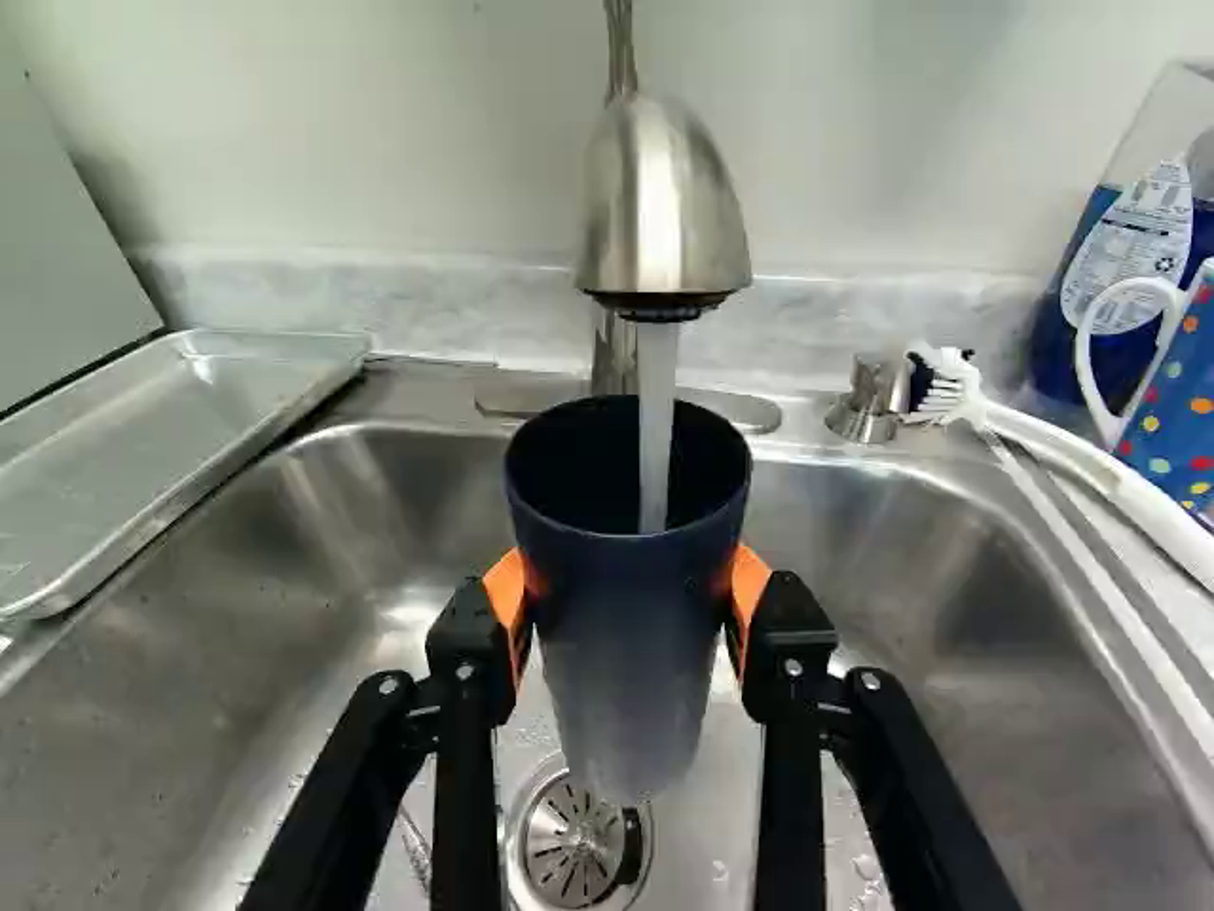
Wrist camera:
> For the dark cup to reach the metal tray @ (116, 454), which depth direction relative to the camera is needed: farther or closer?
farther
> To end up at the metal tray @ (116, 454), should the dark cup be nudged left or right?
left
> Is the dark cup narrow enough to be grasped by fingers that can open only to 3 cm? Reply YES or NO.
NO
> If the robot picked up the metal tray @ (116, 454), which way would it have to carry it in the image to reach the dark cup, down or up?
down
